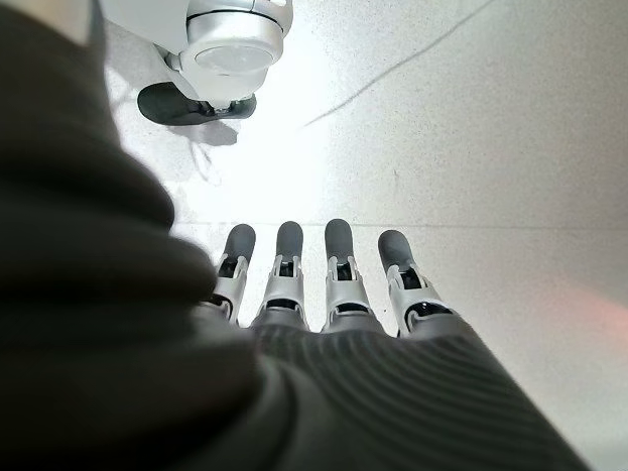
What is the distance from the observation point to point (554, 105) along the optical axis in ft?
2.086

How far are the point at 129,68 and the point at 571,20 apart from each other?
798 millimetres

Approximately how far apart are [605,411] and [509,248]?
78.8 centimetres

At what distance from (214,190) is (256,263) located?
0.158 m

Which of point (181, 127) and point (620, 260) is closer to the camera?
point (181, 127)

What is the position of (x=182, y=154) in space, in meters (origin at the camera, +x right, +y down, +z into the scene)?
(-0.211, -0.131, 0.466)

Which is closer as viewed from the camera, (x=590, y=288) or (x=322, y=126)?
(x=322, y=126)

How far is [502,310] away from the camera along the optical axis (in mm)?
767

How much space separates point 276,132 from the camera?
517 mm

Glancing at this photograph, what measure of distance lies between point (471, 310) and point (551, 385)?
1.353 feet

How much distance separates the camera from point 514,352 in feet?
2.680

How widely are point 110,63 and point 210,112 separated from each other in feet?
0.496

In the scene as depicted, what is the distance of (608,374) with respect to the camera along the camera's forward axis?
3.129 feet

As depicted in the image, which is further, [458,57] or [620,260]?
[620,260]

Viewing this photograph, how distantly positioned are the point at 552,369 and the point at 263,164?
0.958m

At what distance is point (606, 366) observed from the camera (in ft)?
3.079

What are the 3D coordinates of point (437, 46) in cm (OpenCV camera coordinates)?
(22.1, -33.8, 55.9)

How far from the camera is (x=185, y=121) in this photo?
449mm

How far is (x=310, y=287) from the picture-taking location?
0.613 metres

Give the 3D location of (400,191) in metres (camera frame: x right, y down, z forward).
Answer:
(0.172, -0.089, 0.616)

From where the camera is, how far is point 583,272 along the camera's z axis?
0.796 metres
